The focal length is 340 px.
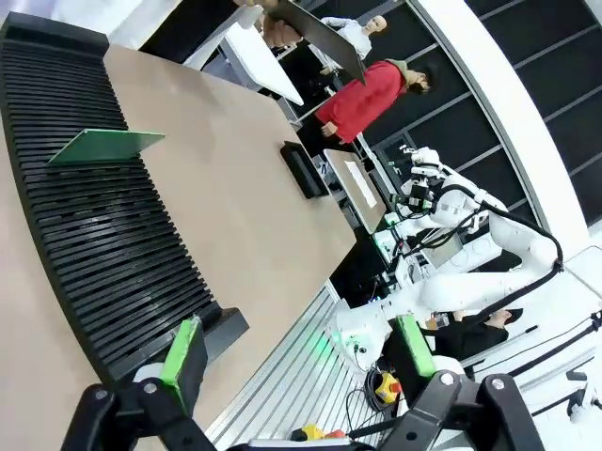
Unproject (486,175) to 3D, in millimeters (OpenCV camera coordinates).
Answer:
(2663, -793, 4326)

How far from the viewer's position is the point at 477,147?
4.27 m

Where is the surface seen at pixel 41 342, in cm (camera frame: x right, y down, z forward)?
(-20.1, 8.7, 20.0)

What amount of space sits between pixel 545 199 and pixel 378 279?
11.596 ft

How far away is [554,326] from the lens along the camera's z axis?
9.918ft

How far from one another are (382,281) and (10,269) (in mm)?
2089

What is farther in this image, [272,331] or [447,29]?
[447,29]

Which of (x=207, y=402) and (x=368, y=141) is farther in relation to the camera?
(x=368, y=141)

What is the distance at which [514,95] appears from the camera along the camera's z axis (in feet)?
12.29

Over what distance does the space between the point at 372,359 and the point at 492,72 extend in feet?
14.59

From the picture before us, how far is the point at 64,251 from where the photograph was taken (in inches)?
9.90

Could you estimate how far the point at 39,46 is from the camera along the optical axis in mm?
289

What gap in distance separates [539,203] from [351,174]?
3440 mm

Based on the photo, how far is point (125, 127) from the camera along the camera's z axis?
0.39 meters

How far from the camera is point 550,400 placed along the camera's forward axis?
86.96 inches

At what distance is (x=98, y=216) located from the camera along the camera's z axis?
303 millimetres

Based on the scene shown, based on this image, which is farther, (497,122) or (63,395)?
(497,122)

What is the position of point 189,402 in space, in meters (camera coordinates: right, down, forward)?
(-0.039, 0.060, 0.104)

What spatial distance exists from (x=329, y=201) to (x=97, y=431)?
1.06 meters

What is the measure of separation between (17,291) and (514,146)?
5012mm

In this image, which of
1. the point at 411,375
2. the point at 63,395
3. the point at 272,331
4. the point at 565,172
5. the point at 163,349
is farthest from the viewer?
the point at 565,172

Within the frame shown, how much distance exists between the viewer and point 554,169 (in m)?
3.78

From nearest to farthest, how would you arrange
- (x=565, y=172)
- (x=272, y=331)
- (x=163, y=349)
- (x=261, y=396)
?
(x=163, y=349) → (x=272, y=331) → (x=261, y=396) → (x=565, y=172)
